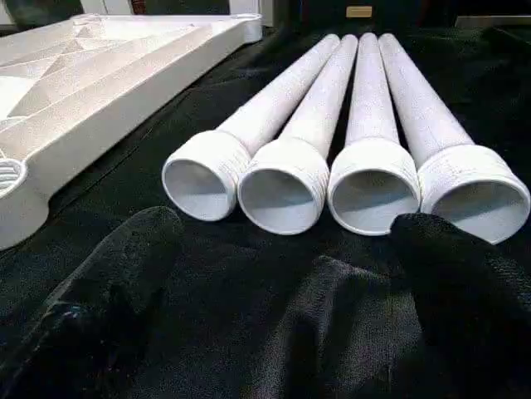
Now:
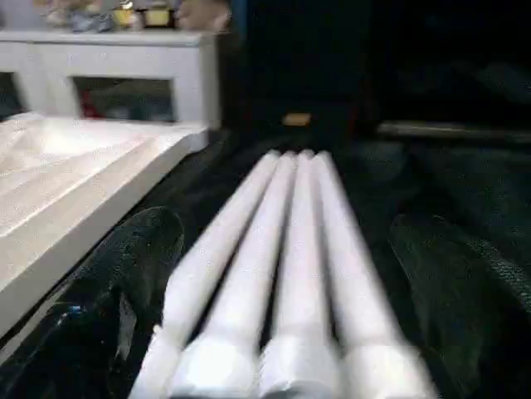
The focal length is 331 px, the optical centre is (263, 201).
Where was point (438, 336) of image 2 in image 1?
on the gripper
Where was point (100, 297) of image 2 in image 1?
on the gripper
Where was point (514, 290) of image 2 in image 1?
on the gripper
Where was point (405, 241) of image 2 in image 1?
on the gripper
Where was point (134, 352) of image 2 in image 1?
on the gripper
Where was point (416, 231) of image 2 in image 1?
on the gripper
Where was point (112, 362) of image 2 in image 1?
on the gripper
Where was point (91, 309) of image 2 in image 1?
on the gripper
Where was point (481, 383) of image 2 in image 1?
on the gripper
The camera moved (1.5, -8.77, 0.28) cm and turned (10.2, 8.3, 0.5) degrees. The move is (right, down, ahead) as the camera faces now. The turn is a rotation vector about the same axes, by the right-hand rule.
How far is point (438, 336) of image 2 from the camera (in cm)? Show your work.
Match in image 1: it moves with the camera, so can't triangulate
Depth ~ 7.7 cm
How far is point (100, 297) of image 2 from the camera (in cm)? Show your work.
Match in image 1: it moves with the camera, so can't triangulate
Depth ~ 6.4 cm
